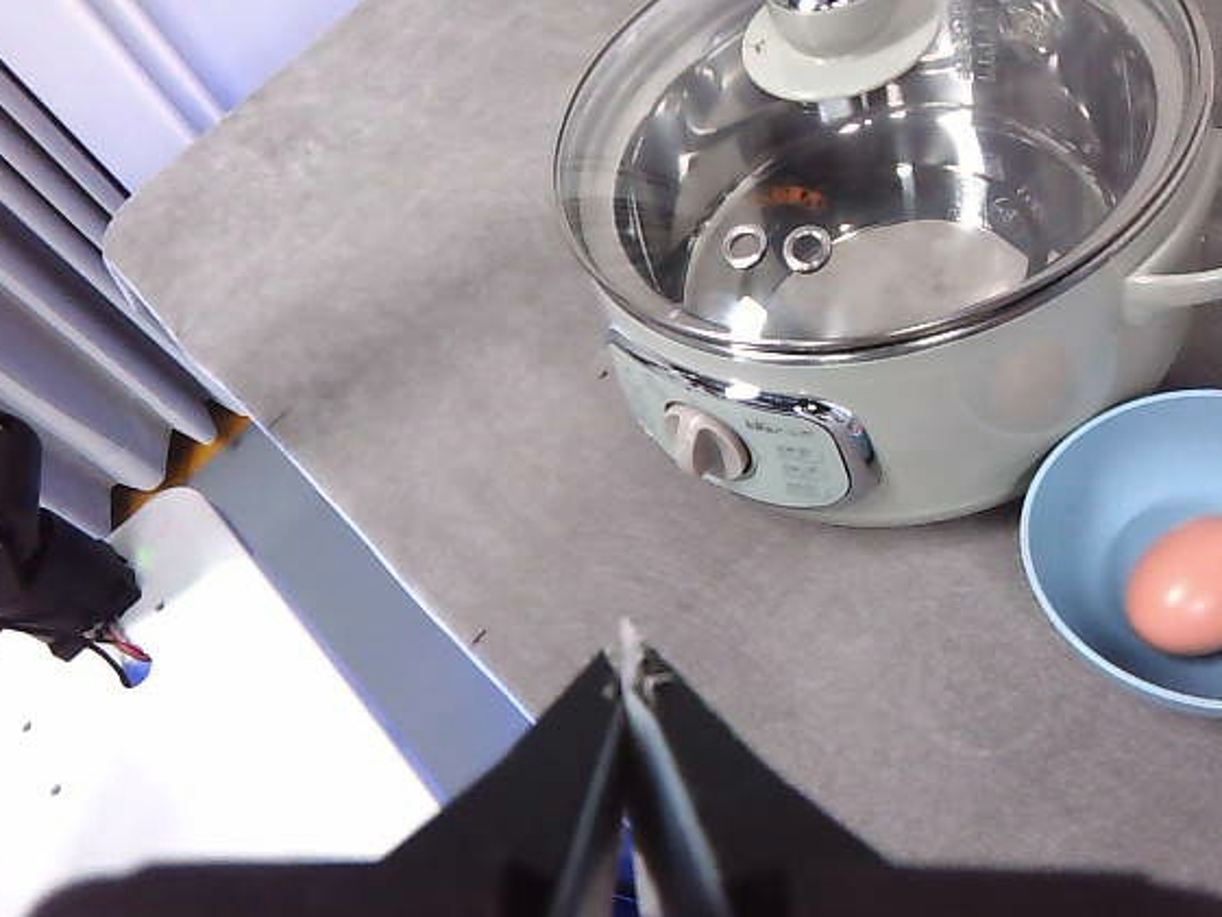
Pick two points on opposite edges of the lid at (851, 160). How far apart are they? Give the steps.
Physical span ≈ 24.4 cm
Edge pixels: (556, 160), (1190, 160)
Apparent span = 1190 - 556 = 634 px
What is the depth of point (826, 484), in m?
0.369
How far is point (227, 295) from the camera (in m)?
0.672
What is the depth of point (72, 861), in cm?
49.1
